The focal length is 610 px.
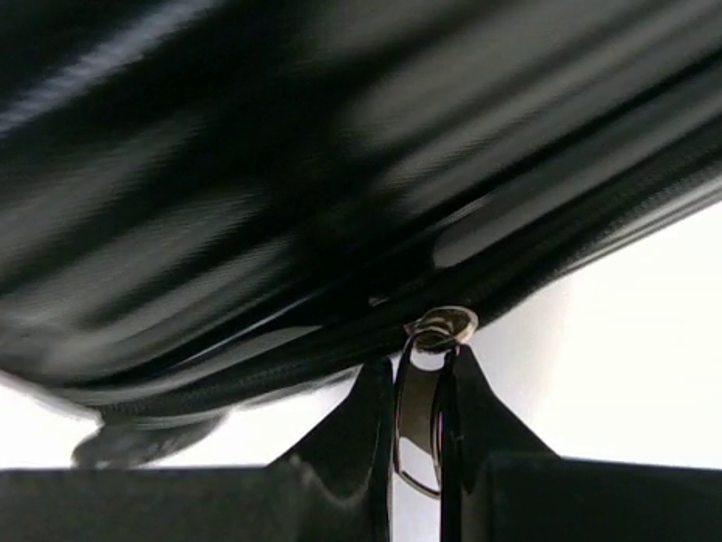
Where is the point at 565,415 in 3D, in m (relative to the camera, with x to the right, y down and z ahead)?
(0.076, 0.053, 0.219)

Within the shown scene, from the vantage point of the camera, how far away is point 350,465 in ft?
0.26

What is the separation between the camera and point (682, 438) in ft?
0.67

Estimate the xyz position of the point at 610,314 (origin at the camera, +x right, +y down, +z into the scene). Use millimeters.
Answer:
(93, 16, 220)

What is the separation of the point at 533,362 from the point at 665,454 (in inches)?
2.19

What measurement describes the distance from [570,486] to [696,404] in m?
0.20

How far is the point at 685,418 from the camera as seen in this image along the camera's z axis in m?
0.21

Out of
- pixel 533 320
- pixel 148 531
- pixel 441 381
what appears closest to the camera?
pixel 148 531

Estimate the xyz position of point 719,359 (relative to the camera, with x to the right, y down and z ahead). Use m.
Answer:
(0.127, 0.031, 0.205)

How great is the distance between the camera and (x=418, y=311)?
12.9 cm

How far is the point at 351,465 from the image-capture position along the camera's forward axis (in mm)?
80

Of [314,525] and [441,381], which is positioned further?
[441,381]

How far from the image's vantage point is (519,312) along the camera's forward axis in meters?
0.23

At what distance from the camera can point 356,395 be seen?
112mm

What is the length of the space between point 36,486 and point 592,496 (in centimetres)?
3.1

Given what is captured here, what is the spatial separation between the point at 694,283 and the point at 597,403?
0.06 metres

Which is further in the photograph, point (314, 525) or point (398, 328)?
point (398, 328)

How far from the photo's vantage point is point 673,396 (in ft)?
0.68

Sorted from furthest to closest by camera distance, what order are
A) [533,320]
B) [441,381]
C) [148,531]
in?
[533,320], [441,381], [148,531]

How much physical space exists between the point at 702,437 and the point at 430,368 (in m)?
0.14

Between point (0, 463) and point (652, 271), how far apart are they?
302 millimetres

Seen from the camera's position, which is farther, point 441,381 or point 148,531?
point 441,381

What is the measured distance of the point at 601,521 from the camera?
0.03 metres
